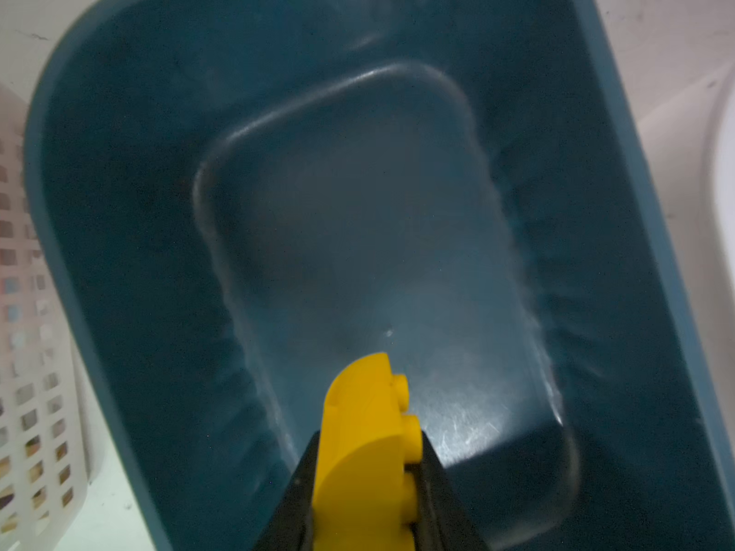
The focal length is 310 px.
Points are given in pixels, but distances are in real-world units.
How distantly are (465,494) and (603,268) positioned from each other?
0.120 metres

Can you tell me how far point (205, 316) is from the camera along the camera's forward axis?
0.137 metres

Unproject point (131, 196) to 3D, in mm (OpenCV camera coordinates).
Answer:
(-89, -28, 117)

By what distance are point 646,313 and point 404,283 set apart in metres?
0.087

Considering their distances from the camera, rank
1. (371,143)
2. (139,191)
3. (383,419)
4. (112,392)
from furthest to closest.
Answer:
(371,143) → (139,191) → (112,392) → (383,419)

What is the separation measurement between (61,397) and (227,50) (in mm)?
160

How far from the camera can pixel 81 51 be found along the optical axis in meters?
0.089

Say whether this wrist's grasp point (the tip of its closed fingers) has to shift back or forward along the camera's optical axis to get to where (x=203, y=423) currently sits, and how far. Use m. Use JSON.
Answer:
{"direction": "forward", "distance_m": 0.024}

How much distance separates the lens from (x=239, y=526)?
0.121 m

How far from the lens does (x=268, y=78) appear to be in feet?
0.418

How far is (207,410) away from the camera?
0.123 metres

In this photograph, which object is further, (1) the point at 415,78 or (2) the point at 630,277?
(1) the point at 415,78

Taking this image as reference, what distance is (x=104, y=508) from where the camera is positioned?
0.169 meters

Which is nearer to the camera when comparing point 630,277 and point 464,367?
point 630,277

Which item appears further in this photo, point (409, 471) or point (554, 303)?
point (554, 303)

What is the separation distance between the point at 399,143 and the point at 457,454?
142 millimetres

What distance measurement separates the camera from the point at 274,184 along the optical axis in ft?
0.482

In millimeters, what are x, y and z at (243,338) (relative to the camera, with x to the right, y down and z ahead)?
(-60, 28, 152)

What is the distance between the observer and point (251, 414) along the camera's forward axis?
14.7 cm

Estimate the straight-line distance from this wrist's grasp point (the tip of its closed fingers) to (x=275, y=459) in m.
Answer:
0.081

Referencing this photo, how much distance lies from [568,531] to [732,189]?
0.141 meters

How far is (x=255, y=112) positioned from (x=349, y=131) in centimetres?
4.3

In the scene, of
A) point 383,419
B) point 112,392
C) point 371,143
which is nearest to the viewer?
point 383,419

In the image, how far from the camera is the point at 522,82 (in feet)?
0.337

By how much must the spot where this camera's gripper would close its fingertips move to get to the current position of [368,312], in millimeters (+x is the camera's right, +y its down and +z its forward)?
(-1, -32, 54)

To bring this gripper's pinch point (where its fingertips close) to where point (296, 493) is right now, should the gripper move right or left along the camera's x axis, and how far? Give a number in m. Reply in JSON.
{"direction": "left", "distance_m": 0.017}

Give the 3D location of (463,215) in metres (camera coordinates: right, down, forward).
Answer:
(0.045, -0.026, 0.143)
